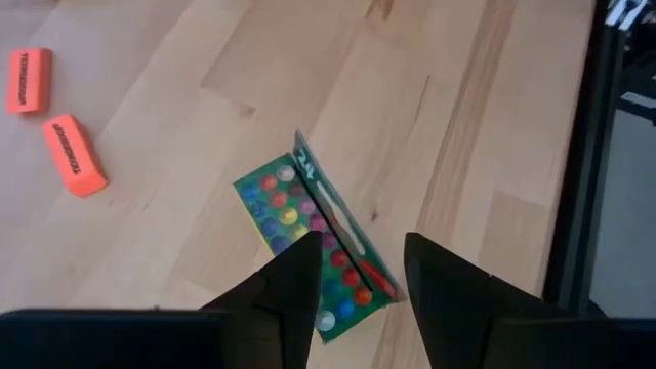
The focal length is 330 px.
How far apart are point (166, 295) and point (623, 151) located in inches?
14.00

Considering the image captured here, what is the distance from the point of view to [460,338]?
0.069m

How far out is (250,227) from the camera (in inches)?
8.92

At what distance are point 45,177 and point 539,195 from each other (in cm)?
35.5

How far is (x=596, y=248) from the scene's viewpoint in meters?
0.235

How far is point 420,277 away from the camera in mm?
89

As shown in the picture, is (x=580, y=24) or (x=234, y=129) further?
(x=580, y=24)

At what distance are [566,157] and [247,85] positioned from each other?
25.6 centimetres

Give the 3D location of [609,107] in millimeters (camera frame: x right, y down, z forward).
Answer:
(230, -67, 271)

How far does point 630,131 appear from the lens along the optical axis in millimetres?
268

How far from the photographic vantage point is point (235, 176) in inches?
9.30

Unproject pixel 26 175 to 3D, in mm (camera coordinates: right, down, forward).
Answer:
(-211, -8, 228)

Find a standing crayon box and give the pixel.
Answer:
[333,268]

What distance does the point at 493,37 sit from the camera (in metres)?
0.288

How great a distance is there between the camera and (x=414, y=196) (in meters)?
0.240

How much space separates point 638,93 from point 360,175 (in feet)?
0.831

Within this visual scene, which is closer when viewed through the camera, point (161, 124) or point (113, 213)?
point (113, 213)

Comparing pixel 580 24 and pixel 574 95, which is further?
pixel 580 24
